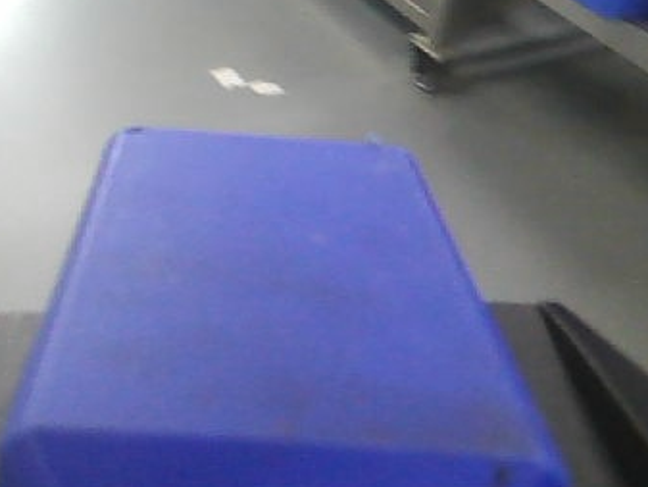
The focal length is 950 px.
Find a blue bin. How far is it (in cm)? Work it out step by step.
Pixel: (274, 409)
Edges: (27, 368), (514, 368)
Span in the image = 514 - 27 = 487 px
True span: about 4.3 cm
Distance = focal length * true span / span in the image = 950 * 4.3 / 487 = 8.4 cm
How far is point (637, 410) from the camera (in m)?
0.089
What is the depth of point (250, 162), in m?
0.118
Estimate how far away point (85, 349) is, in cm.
8.4
